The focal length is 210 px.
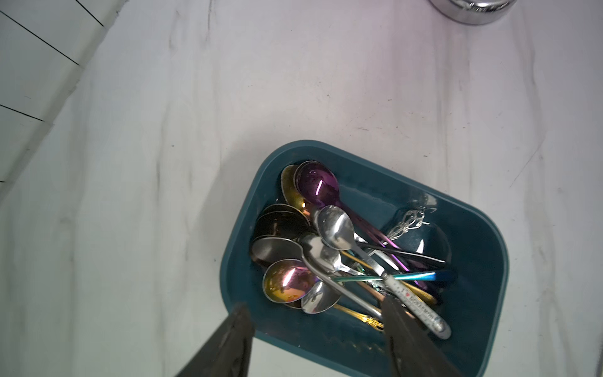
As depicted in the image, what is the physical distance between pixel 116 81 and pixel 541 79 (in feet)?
1.763

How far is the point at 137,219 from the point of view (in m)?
0.229

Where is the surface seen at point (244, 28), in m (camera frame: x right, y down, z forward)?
(-0.082, -0.184, 0.258)

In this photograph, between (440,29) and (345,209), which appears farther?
(440,29)

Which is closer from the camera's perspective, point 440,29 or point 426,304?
point 426,304

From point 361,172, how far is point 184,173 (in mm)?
194

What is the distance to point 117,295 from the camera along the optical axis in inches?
8.72

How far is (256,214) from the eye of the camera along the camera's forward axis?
20.4 cm

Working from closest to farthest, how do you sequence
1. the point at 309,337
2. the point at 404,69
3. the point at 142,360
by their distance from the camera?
1. the point at 309,337
2. the point at 142,360
3. the point at 404,69

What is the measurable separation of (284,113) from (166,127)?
134mm

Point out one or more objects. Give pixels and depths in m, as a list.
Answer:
- storage box (236, 261): 0.188 m

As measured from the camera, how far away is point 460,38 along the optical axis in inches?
11.10

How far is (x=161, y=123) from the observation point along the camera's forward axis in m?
0.240

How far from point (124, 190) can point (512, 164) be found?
46.6 centimetres

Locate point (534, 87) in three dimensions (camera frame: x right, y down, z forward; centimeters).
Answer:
(30.1, -12.9, 28.6)

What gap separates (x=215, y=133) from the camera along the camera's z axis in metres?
0.244

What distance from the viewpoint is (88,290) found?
0.720 feet

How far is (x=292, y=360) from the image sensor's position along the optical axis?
23.0cm
